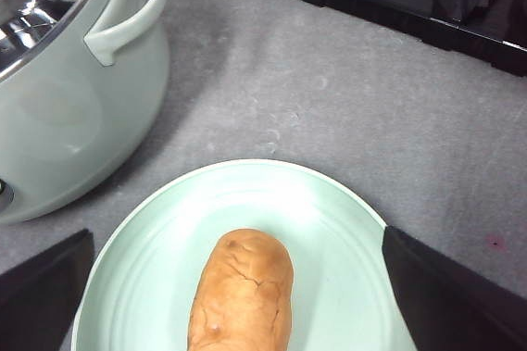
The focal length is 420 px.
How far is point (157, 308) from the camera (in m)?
0.269
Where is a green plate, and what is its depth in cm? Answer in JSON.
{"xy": [132, 318], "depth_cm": 26.7}
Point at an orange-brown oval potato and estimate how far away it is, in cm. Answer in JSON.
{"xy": [240, 318], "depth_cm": 20.6}
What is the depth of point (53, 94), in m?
0.241
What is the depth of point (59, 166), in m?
0.269
